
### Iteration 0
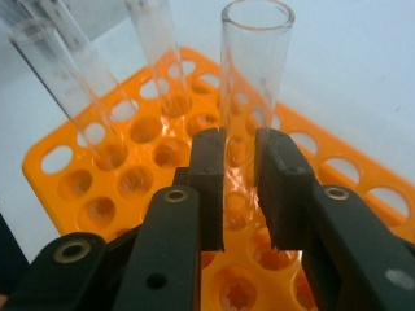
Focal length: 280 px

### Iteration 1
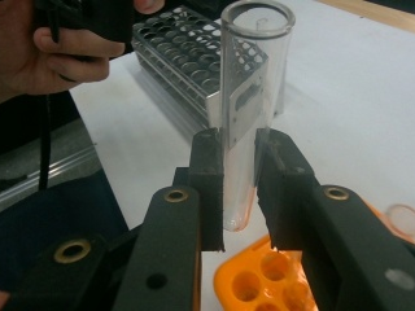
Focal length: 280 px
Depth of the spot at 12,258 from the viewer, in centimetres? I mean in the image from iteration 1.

31.7 centimeters

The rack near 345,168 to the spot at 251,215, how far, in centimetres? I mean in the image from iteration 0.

5.7 centimeters

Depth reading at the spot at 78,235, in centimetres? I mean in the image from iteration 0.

6.6 centimeters

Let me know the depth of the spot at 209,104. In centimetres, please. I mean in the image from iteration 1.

28.0 centimeters

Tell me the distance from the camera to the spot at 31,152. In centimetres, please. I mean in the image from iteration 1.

136.8 centimeters

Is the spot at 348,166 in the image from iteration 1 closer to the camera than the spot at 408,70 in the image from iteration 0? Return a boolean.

False

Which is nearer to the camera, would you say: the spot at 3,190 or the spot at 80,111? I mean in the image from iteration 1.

The spot at 80,111

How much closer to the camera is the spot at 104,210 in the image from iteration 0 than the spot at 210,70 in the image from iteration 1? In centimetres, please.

16.7 centimeters

